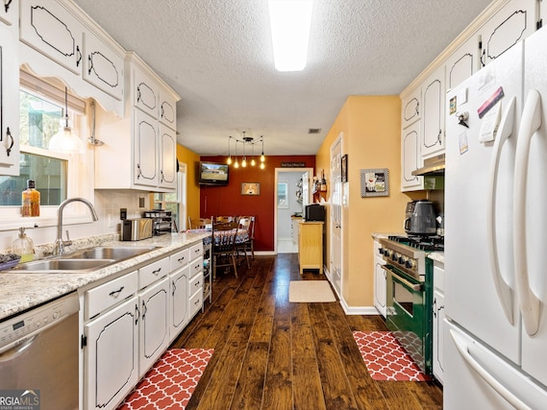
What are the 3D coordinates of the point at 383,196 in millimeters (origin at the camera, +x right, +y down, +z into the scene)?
(1207, -95, 2804)

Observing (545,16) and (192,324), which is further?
(192,324)

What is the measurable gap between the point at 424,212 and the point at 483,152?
1.52m

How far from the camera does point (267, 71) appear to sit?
7.80 feet

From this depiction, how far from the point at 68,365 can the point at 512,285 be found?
1687 millimetres

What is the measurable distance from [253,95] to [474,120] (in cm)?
238

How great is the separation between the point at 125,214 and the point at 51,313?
1710mm

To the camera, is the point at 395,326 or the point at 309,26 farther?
the point at 395,326

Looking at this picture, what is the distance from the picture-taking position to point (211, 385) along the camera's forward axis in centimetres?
175

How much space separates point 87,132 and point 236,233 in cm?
280

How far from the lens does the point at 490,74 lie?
854 millimetres

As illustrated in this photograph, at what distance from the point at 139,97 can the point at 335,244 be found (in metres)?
2.90

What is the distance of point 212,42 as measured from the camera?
198cm

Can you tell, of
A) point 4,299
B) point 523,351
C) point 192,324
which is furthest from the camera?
point 192,324

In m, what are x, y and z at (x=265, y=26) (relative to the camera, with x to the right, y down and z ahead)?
(-0.05, -1.23, 1.80)

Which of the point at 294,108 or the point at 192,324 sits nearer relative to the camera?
the point at 192,324

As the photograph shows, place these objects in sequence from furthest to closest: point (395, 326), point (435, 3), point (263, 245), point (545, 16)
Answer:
point (263, 245), point (395, 326), point (435, 3), point (545, 16)

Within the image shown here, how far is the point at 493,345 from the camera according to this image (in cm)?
82

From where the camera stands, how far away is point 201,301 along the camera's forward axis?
2.86 meters

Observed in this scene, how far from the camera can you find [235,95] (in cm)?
292

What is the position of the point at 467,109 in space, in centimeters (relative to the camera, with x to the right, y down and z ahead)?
(75, -37, 97)

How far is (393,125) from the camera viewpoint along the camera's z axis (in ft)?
9.29

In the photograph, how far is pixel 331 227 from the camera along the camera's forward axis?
4.18m
